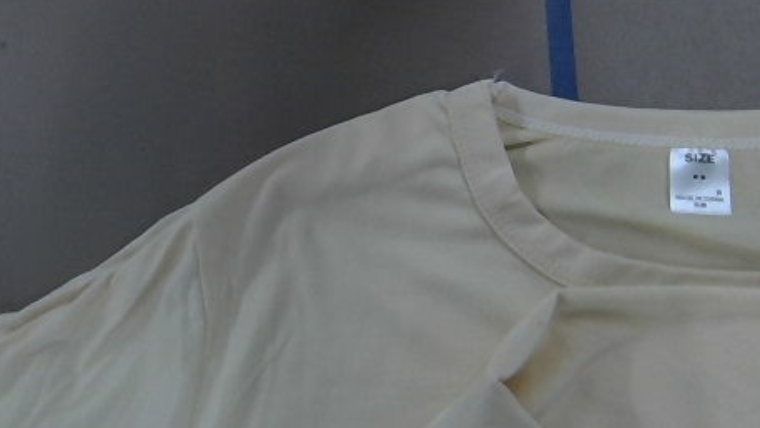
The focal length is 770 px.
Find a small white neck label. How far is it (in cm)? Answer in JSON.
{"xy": [697, 169], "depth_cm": 29.0}
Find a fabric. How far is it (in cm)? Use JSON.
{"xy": [439, 335], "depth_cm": 29.8}
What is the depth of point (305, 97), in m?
0.35
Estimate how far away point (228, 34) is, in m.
0.37
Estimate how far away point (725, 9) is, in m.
0.31
